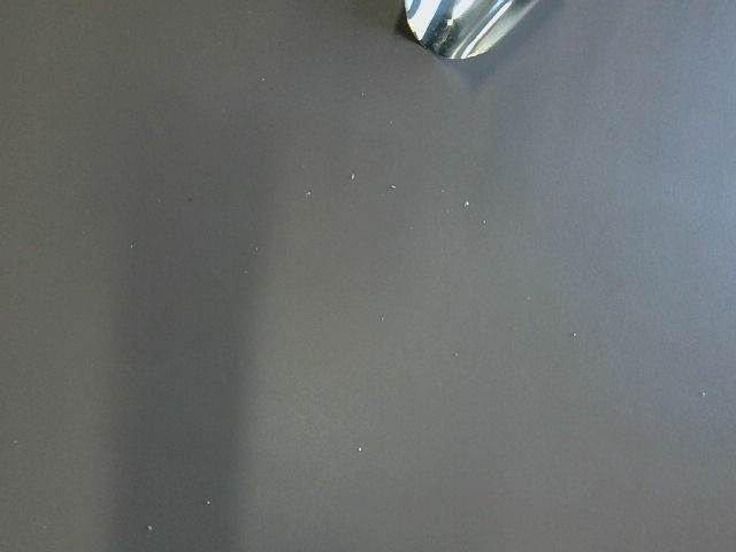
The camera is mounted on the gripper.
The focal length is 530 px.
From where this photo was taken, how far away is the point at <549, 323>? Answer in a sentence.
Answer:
The camera's distance to the point at <549, 323> comes out to 380 millimeters.
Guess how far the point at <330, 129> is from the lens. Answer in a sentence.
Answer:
Judging by eye, the point at <330, 129> is 359 millimeters from the camera.
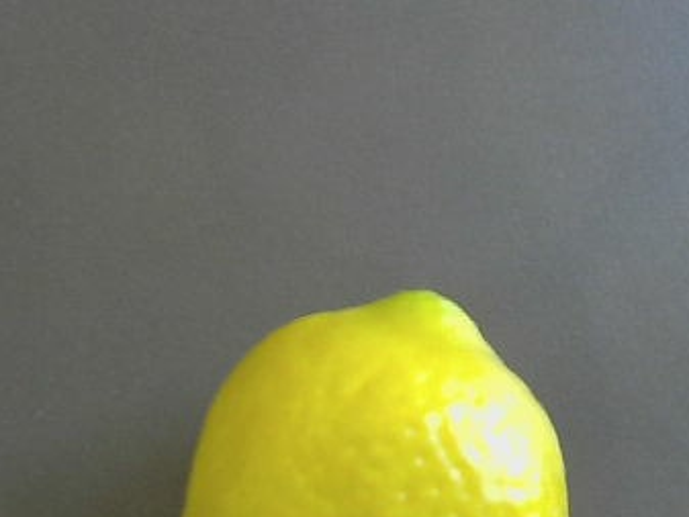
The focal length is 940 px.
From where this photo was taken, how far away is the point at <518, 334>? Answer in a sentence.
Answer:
The camera's distance to the point at <518, 334> comes out to 198 millimeters.
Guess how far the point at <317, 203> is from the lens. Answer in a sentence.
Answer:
Judging by eye, the point at <317, 203> is 198 millimeters from the camera.
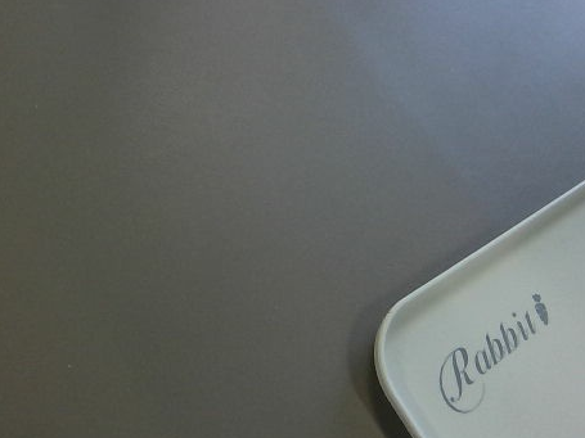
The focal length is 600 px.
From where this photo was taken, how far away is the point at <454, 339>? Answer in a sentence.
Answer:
The camera's distance to the point at <454, 339> comes out to 314 millimeters.
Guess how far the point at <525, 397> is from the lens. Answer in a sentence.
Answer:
Judging by eye, the point at <525, 397> is 313 millimeters from the camera.
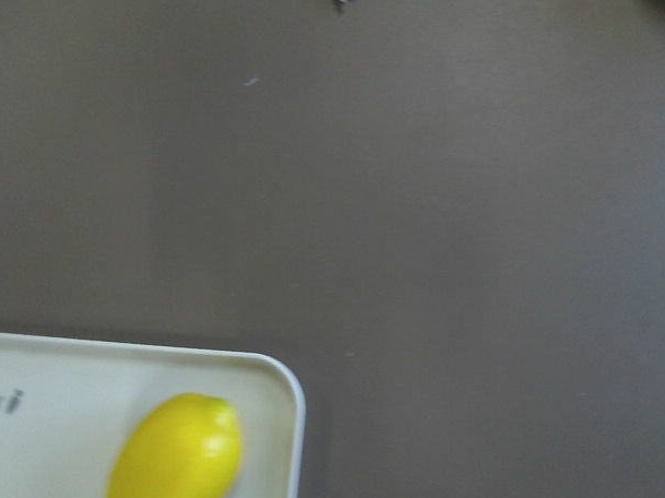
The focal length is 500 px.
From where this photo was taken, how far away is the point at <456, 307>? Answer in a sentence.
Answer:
The camera's distance to the point at <456, 307> comes out to 317 millimeters.
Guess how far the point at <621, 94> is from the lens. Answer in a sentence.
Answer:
Judging by eye, the point at <621, 94> is 326 millimeters from the camera.
